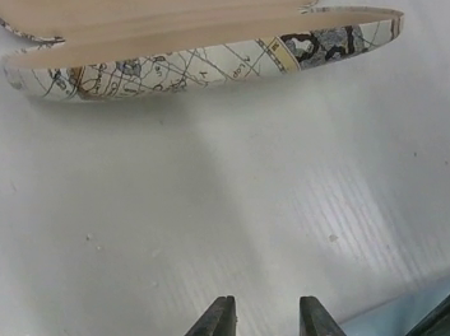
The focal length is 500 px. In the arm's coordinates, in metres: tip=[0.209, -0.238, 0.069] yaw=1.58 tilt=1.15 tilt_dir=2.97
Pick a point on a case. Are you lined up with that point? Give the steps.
Case: at (133, 18)
Spot straight below the gripper: (212, 322)
Gap right in the picture ≈ -0.040 m
Gap up in the picture ≈ 0.126 m
Picture right, in the arm's axes = (cos(yaw), sin(yaw)) = (cos(1.58), sin(1.58)) = (-0.009, 1.000)
Picture up, in the arm's axes = (-sin(yaw), cos(yaw)) = (-1.000, -0.009)
Move = gap right * picture right + gap up * picture up = -0.040 * (-0.009, 1.000) + 0.126 * (-1.000, -0.009) = (-0.126, -0.041) m
Target = tip + move = (0.209, -0.238) + (-0.126, -0.041) = (0.083, -0.279) m
Distance to move = sqrt((-0.126)^2 + (-0.041)^2) = 0.133 m
Lined up (within 0.02 m)? 0.133 >= 0.02, so no
